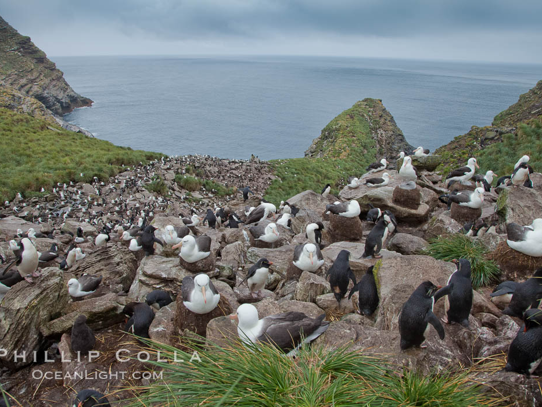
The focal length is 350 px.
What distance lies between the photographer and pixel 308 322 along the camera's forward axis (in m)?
5.38

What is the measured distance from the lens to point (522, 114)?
3223 cm

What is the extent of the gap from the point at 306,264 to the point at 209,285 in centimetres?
314

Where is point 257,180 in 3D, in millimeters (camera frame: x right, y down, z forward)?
(-1127, -1945, 29964)

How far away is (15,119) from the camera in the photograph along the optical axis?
103ft

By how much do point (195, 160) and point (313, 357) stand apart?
27.3 meters

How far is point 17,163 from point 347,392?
2742 cm

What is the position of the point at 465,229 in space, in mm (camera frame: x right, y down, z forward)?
(5947, 806, 10759)

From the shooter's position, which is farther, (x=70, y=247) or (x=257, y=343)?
(x=70, y=247)

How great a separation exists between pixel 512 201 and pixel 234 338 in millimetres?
9694

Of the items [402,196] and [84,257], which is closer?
[84,257]

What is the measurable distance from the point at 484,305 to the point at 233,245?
7184 millimetres

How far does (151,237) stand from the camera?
10.7 m

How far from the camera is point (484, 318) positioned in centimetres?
611

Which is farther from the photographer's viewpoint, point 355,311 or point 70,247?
point 70,247

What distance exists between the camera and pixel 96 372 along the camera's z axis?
6204 mm

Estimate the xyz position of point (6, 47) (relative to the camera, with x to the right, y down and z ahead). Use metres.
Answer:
(-59.77, -35.21, 80.42)

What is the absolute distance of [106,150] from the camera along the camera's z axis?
30.2 m

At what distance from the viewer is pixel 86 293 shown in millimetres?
9153

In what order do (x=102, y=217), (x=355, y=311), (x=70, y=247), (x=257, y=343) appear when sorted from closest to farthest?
(x=257, y=343) < (x=355, y=311) < (x=70, y=247) < (x=102, y=217)

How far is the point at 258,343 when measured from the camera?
166 inches

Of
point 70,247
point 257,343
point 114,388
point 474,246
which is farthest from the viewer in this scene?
point 70,247

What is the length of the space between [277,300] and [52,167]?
2186 centimetres
